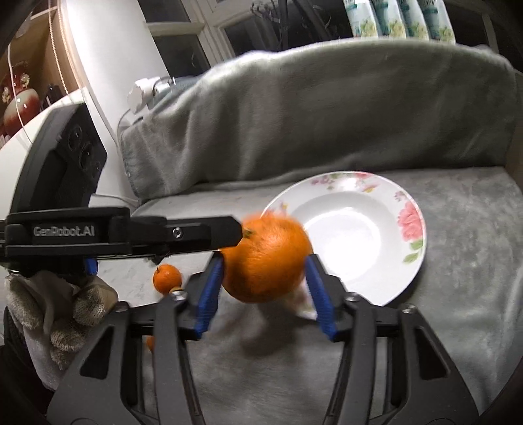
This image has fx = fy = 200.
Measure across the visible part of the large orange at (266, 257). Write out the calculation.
Physical span ≈ 6.0 cm
Opposite edges: (265, 214), (268, 301)
Span in the image = √((268 - 265)² + (301 - 214)²) = 87 px
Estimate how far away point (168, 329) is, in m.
0.054
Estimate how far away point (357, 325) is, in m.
0.056
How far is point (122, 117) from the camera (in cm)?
40.1
